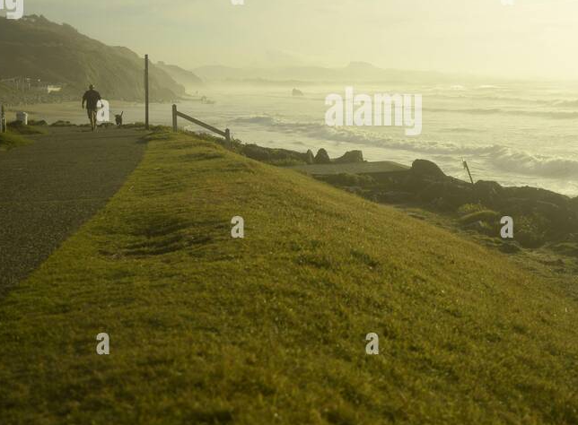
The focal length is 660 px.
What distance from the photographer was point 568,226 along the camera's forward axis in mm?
22578

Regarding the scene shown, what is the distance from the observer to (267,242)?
1134cm

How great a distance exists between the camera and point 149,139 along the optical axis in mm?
33282

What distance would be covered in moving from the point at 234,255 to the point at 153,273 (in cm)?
138

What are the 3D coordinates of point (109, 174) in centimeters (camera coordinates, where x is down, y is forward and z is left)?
(-120, 2081, 534)

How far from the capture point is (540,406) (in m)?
7.33

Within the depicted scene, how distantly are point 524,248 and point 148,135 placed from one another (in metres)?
21.2

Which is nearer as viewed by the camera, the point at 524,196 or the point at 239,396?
the point at 239,396

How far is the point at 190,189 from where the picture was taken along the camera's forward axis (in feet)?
55.9

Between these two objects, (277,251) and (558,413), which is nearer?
(558,413)

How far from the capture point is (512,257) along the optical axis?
63.8 feet

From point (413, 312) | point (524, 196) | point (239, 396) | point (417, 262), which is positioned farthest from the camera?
point (524, 196)

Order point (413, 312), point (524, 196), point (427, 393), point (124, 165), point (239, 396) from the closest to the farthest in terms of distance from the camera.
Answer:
point (239, 396) → point (427, 393) → point (413, 312) → point (124, 165) → point (524, 196)

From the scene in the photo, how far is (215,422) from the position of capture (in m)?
5.20

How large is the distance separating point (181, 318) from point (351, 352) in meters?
1.89

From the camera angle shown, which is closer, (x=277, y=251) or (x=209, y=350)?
(x=209, y=350)

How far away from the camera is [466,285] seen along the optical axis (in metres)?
12.0

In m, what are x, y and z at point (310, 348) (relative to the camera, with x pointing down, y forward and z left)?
(1.44, 7.25, -0.25)

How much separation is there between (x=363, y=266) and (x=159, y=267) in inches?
126

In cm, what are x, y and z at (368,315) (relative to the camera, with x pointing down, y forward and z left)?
(131, 861, -104)

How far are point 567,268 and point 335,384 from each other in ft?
47.7

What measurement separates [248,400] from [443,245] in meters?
11.2

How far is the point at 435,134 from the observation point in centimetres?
6143
